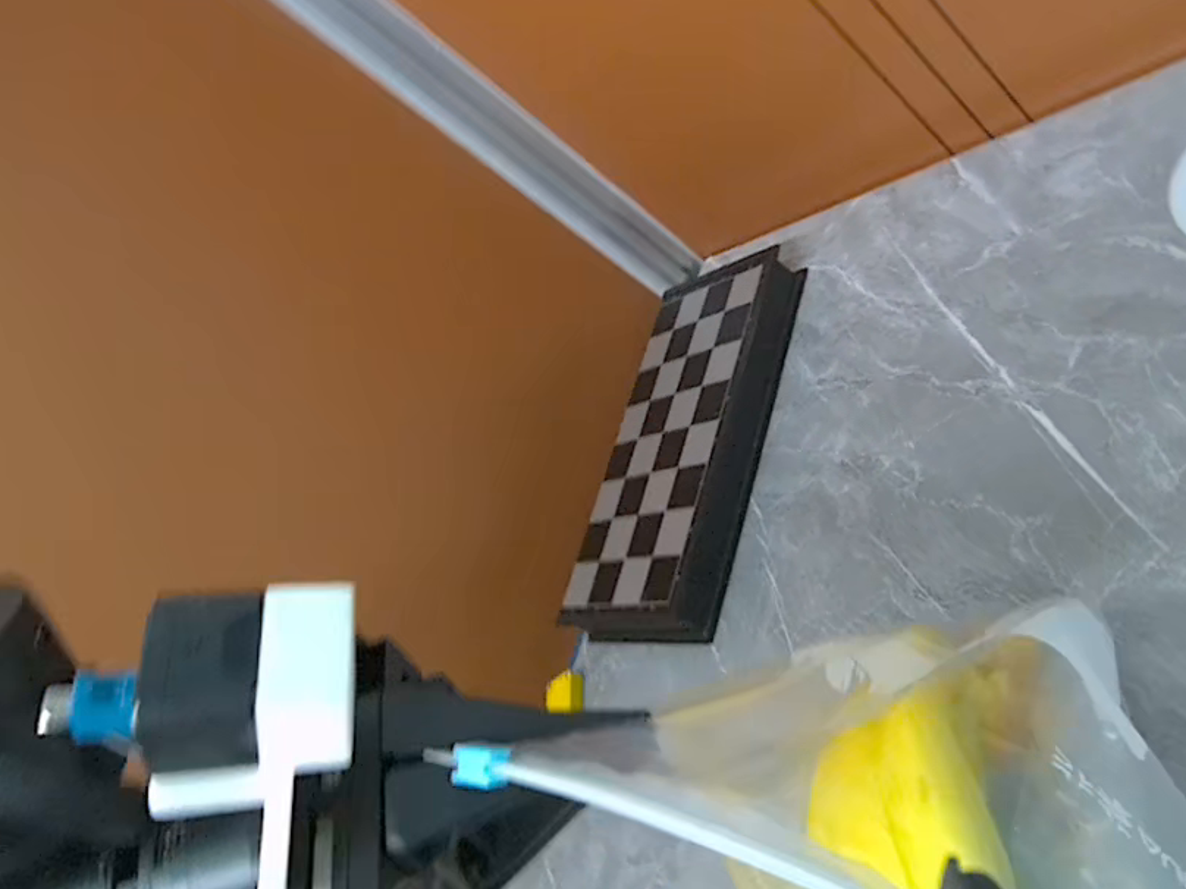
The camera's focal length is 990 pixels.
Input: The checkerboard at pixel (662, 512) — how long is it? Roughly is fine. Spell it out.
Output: Thirty-two centimetres.
